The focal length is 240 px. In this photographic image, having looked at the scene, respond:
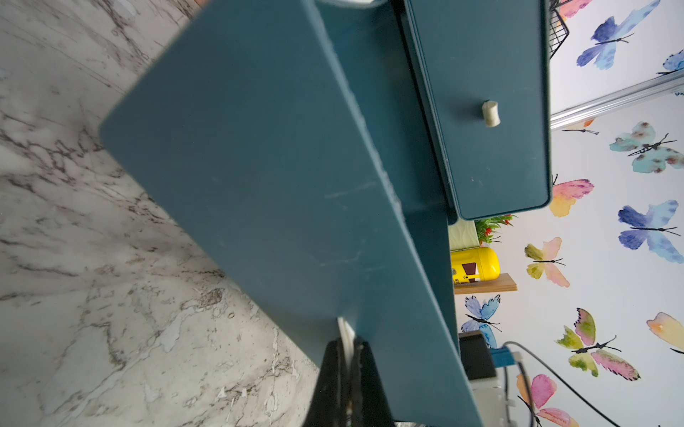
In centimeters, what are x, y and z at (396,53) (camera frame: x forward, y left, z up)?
(18.0, -3.9, 11.6)

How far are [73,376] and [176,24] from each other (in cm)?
21.1

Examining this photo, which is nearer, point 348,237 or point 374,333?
point 348,237

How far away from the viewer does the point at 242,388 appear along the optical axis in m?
0.17

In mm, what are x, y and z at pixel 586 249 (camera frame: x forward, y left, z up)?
(610, -618, -76)

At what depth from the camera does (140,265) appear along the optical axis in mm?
130

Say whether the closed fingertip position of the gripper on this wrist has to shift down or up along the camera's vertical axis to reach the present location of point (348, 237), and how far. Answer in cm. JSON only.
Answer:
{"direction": "up", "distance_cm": 4.5}

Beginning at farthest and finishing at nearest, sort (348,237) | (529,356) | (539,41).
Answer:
(529,356)
(539,41)
(348,237)

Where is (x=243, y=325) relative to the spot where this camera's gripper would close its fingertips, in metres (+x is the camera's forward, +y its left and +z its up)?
(0.082, 0.075, -0.024)

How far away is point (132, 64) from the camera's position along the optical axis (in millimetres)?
146

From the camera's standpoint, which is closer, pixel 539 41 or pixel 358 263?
pixel 358 263

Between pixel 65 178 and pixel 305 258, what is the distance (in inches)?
4.96

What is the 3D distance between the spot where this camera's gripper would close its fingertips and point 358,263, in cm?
4.3

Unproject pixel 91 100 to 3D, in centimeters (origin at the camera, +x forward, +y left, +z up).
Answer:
(12.5, 13.3, 5.8)

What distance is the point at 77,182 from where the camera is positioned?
114 millimetres

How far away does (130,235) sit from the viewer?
12.9 cm

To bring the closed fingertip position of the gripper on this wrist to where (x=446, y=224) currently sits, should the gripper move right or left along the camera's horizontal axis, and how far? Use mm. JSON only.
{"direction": "right", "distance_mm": 97}

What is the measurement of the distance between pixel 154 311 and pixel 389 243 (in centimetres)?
14.0

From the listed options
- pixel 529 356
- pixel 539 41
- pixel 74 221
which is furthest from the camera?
pixel 529 356

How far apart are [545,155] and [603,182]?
72.6 centimetres

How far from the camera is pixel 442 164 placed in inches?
8.01

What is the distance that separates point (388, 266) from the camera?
0.07 m

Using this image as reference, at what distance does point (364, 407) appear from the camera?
0.06 m

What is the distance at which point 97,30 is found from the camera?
13.3cm

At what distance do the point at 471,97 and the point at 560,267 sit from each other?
2.251 feet

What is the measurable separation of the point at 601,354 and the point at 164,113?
83.2 cm

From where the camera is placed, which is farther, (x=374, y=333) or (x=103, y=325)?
(x=103, y=325)
